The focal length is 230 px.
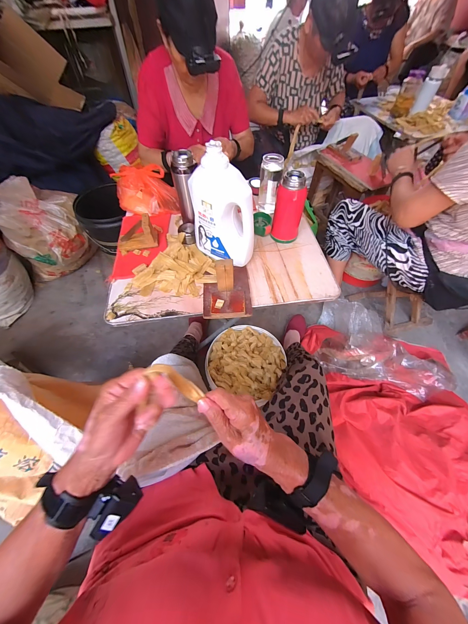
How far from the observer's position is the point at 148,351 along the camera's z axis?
1.11 m

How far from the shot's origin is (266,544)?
0.30 m

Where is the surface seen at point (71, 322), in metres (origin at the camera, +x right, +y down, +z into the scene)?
(-0.847, 0.054, 1.193)

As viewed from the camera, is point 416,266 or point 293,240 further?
point 416,266

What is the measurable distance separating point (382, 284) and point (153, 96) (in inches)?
53.68

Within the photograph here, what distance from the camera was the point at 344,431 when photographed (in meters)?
0.71

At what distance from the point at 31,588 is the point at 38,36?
2.57 metres

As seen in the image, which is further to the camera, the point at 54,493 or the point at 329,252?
the point at 329,252

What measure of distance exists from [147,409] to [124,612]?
17.9 centimetres

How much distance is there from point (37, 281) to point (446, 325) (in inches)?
85.56

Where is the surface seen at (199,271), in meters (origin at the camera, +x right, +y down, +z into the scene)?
(-0.092, -0.108, 0.616)

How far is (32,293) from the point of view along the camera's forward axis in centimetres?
120.2

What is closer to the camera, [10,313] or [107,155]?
[10,313]

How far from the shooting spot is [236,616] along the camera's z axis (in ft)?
0.68

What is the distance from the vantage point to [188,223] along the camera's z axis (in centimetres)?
69.3

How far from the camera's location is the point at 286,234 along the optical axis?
688mm

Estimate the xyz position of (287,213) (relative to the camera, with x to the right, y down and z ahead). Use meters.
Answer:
(0.149, -0.273, 0.636)

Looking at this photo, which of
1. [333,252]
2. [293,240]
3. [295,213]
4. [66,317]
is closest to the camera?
[295,213]

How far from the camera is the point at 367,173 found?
105.1 cm

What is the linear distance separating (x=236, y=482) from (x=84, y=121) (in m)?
1.91

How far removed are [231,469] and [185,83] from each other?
4.127 feet

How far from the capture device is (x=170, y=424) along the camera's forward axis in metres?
0.47

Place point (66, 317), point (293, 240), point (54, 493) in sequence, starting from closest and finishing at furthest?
point (54, 493)
point (293, 240)
point (66, 317)
